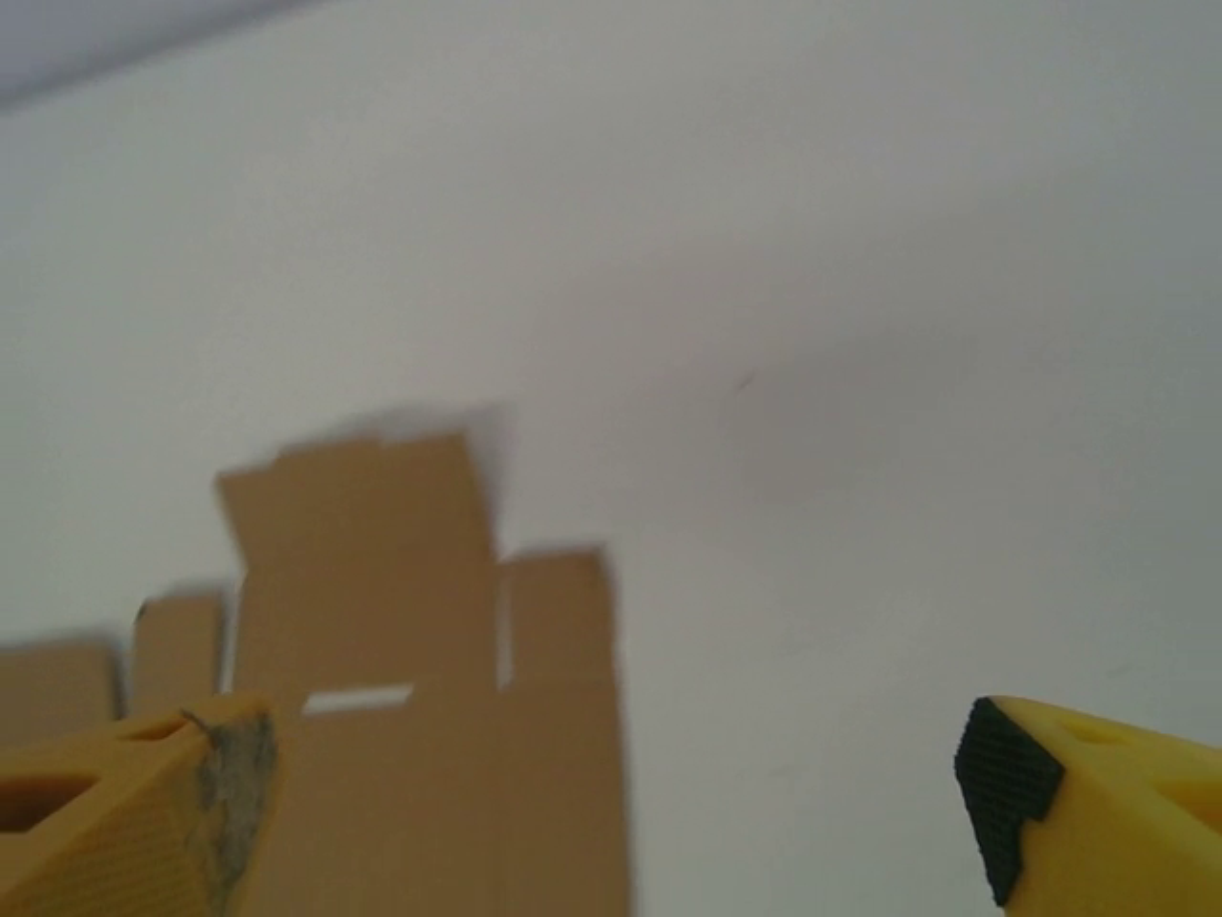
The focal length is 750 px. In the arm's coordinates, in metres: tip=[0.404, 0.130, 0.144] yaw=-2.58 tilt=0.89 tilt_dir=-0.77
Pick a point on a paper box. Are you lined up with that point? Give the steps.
Paper box: at (382, 574)
Spot straight below the gripper: (751, 756)
Offset right in the image ≈ -0.121 m
Offset up in the image ≈ 0.059 m
Image right, in the arm's axes = (cos(yaw), sin(yaw)) = (cos(-2.58), sin(-2.58)) = (-0.846, -0.533)
Image up, in the arm's axes = (-sin(yaw), cos(yaw)) = (0.533, -0.846)
Move = offset right × image right + offset up × image up = -0.121 × (-0.846, -0.533) + 0.059 × (0.533, -0.846) = (0.134, 0.015) m
Target = tip + move = (0.404, 0.130) + (0.134, 0.015) = (0.538, 0.145) m
Distance to move = √(0.134² + 0.015²) = 0.135 m
Lined up (within 0.02 m)? 0.135 ≥ 0.02, so no
